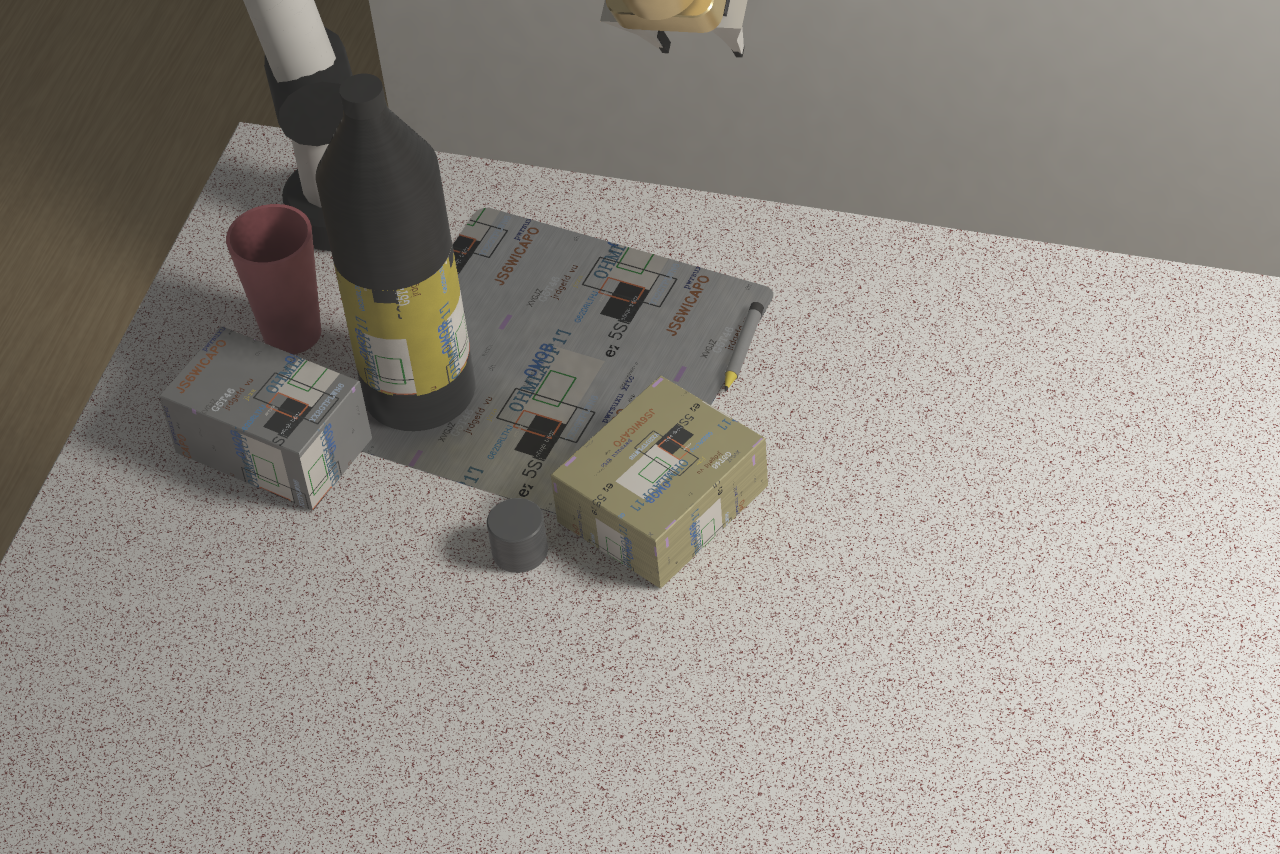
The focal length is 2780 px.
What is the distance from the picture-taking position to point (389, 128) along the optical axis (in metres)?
1.932

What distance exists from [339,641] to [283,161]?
1.679 ft

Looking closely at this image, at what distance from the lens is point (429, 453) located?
210.5cm

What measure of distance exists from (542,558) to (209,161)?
161.5 cm

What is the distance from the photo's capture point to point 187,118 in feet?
11.696

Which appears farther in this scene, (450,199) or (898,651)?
(450,199)

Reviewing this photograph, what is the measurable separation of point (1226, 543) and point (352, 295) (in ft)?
2.155

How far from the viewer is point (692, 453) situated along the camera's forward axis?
2014mm

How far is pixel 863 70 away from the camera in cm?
254.4

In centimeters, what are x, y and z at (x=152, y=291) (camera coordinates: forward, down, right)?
(224.1, -10.9, -39.3)

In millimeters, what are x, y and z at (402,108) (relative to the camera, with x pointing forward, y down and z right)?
(2753, -316, -235)

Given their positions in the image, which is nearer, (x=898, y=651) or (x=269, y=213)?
(x=898, y=651)

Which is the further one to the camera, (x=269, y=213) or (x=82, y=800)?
(x=269, y=213)

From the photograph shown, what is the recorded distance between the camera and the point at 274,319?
7.049ft

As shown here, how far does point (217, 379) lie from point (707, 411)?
36.9 cm

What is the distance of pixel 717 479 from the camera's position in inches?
78.59

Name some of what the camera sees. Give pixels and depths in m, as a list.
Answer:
- cup [278,274]: 2.105 m
- cylinder [517,535]: 2.000 m

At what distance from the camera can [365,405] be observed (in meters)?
2.140
